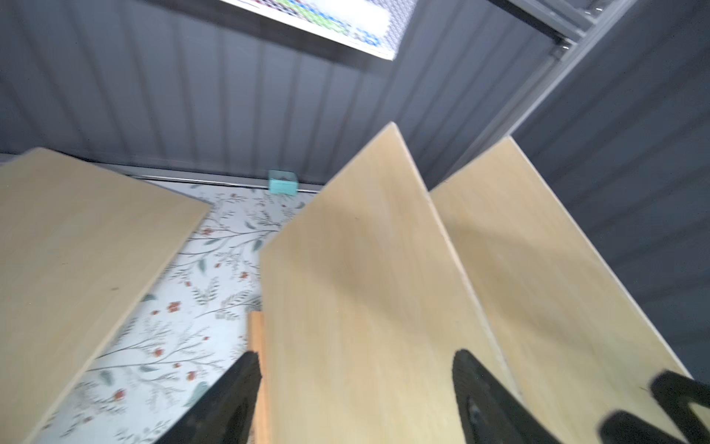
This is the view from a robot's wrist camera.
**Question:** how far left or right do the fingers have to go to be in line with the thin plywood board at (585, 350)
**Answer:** right 24.8 cm

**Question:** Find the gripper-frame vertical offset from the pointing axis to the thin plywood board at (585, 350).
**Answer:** down 14.8 cm

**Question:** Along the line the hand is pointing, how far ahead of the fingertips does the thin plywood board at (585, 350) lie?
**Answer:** 11.7 cm

